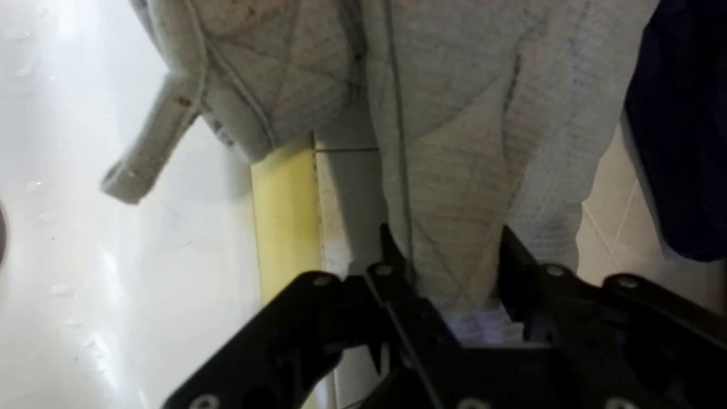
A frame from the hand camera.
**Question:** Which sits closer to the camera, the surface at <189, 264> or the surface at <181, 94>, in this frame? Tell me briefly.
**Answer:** Looks like the surface at <181, 94>.

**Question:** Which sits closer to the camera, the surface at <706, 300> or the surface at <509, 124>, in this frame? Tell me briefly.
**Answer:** Looks like the surface at <509, 124>.

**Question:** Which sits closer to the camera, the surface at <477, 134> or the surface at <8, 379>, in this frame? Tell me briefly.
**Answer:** Looks like the surface at <477, 134>.

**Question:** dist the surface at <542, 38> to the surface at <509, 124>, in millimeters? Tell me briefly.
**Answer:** I'd say 28 millimeters.

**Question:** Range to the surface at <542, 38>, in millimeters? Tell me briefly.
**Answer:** 129 millimeters.

